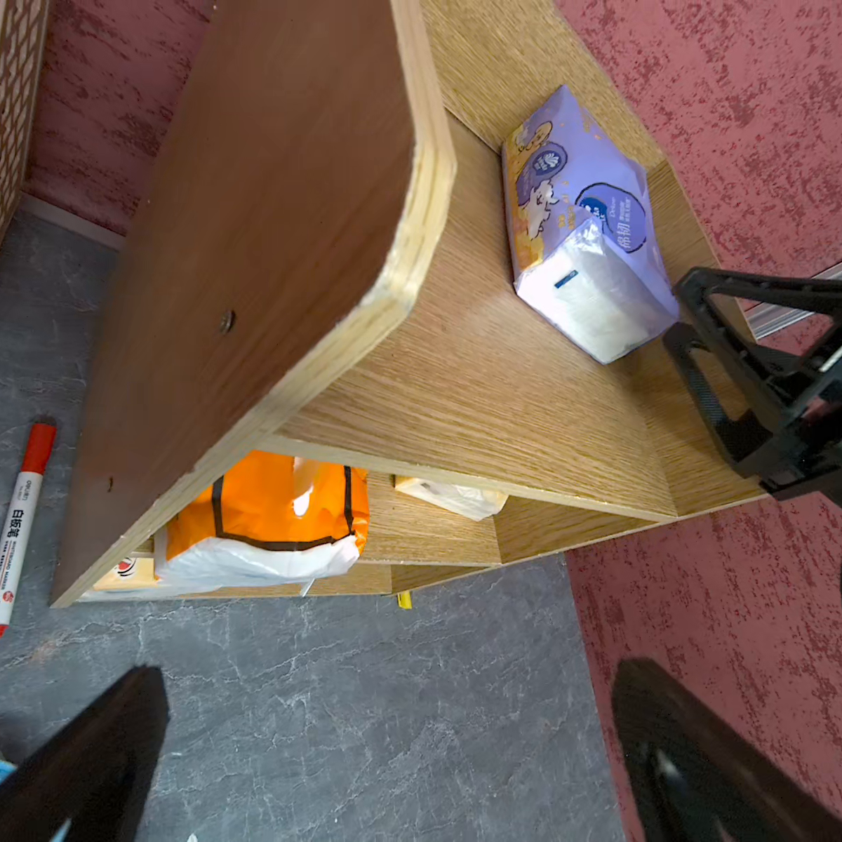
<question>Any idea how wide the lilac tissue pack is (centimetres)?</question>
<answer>~8.8 cm</answer>
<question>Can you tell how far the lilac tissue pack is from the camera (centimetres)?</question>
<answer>~26.5 cm</answer>
